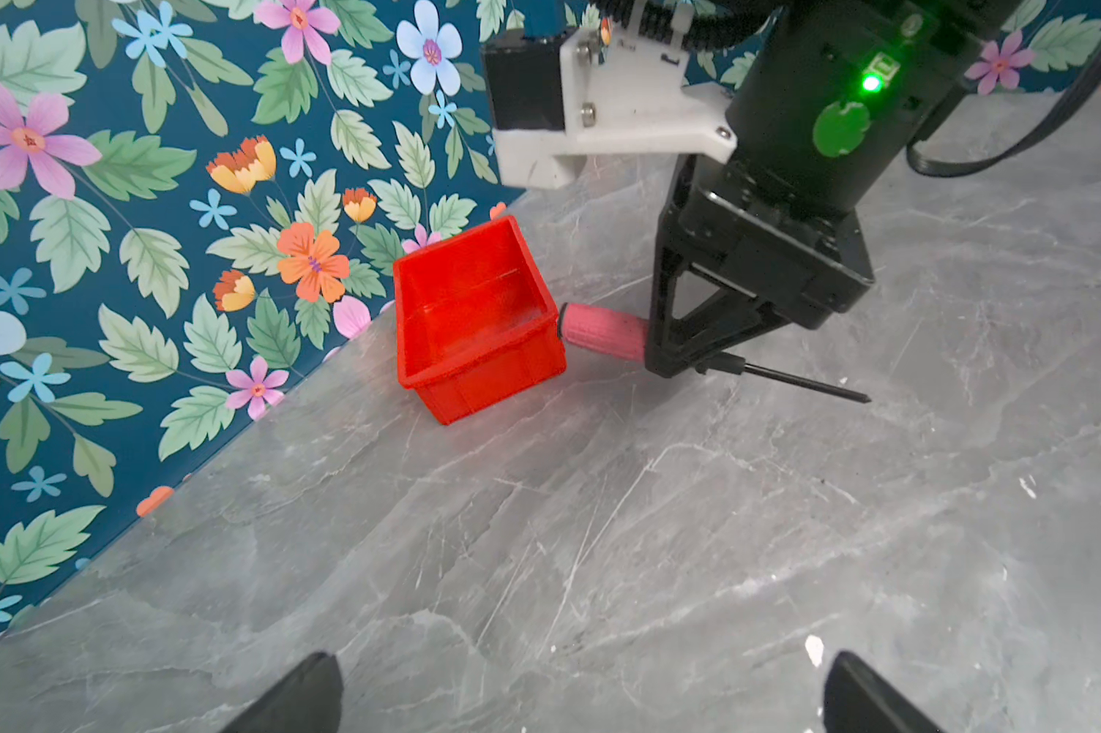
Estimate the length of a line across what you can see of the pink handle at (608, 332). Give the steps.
Actual size ≈ 4.4 cm
Edge pixels: (560, 321), (645, 341)
Size in the image = √((645 − 560)² + (341 − 321)²) = 87 px
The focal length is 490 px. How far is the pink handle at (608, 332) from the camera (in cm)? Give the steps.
Distance from the camera = focal length × actual size ÷ size in the image = 490 × 4.4 ÷ 87 = 24.8 cm
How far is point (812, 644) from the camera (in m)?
0.249
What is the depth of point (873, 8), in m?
0.130
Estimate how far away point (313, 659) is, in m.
0.089
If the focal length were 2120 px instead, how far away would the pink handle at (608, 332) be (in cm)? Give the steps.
Distance from the camera = focal length × actual size ÷ size in the image = 2120 × 4.4 ÷ 87 = 107.2 cm
